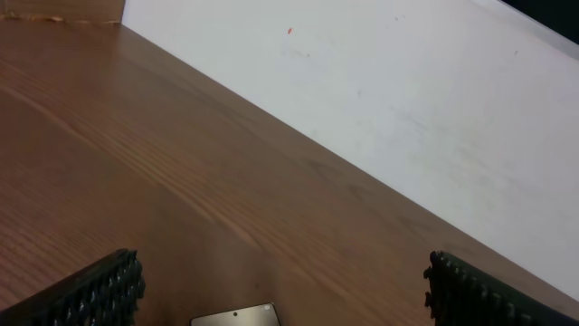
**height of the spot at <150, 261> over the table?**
Its height is 0.0 centimeters.

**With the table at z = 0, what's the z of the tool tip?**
The drop is 16.9 centimeters.

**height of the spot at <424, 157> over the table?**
Its height is 9.0 centimeters.

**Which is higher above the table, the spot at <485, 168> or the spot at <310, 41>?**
The spot at <310, 41> is higher.

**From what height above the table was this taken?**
It's 24.1 centimeters up.

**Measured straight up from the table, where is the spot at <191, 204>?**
It's 0.0 centimeters up.

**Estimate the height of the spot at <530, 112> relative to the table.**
Its height is 25.1 centimeters.

